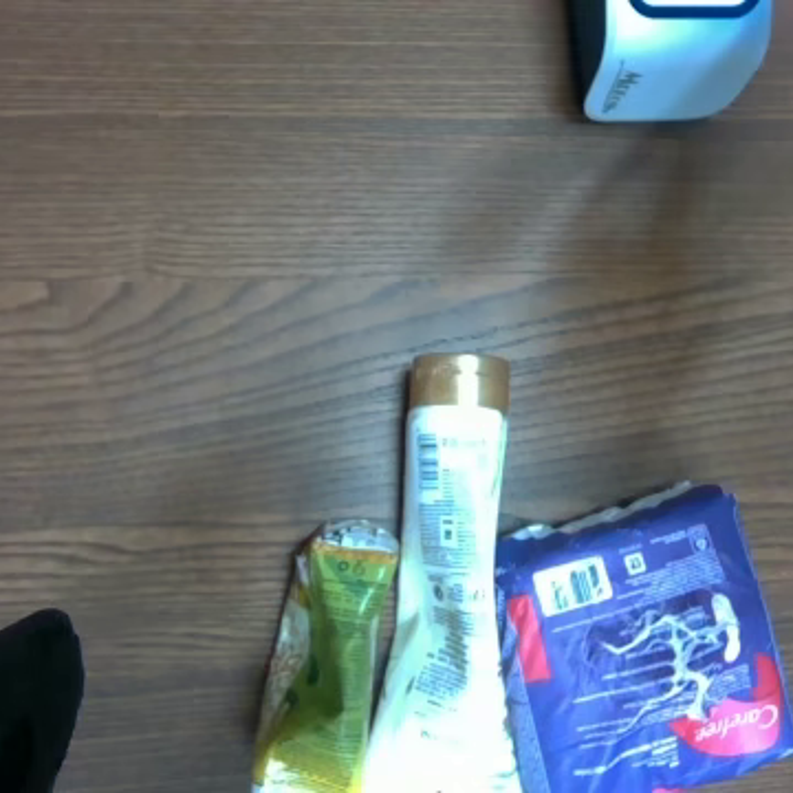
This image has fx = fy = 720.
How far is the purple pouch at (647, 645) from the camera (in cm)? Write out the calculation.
Actual span ≈ 12.2 cm
Edges: (506, 680), (768, 617)
Apparent span = √((768 - 506)² + (680 - 617)²) = 269 px
Distance from the camera = focal length × actual span / apparent span = 720 × 12.2 / 269 = 32.7 cm
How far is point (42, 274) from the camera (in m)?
0.358
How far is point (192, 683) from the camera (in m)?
0.343
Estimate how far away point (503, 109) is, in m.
0.404
